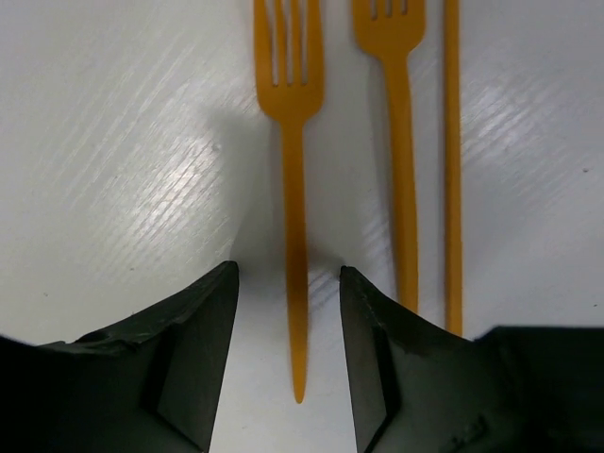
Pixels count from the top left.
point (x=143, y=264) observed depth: 0.151 m
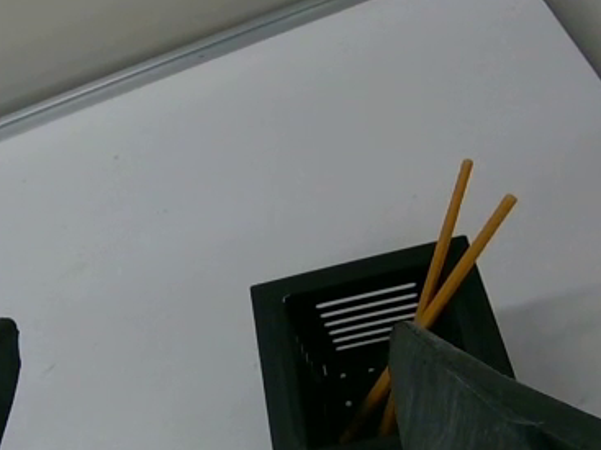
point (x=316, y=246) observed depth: 0.474 m
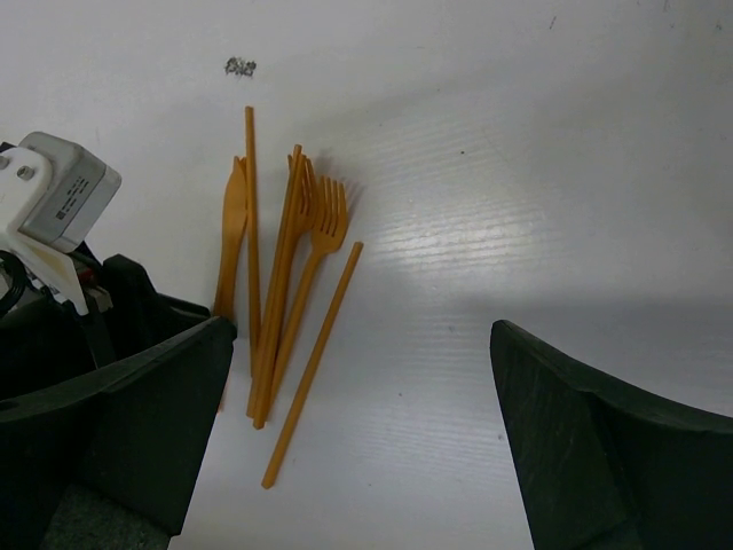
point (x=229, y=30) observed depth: 0.314 m
